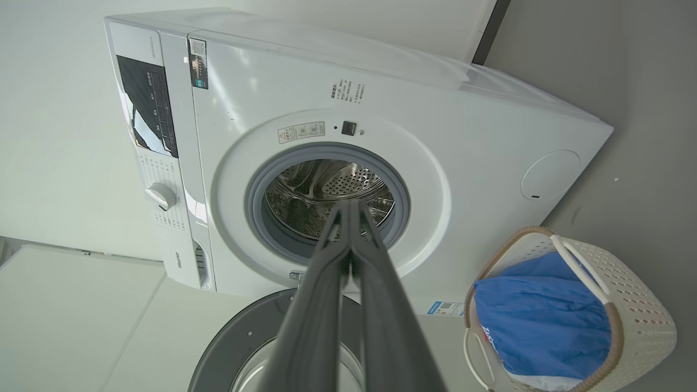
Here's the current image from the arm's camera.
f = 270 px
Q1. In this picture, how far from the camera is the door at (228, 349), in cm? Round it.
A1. 57 centimeters

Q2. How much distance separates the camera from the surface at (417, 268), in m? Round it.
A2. 0.64 meters

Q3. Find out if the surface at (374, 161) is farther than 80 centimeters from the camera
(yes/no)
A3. no

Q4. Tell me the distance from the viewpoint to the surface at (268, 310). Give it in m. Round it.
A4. 0.62 meters

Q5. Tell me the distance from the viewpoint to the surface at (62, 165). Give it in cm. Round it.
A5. 110 centimeters

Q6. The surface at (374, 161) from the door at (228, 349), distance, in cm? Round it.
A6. 50 centimeters

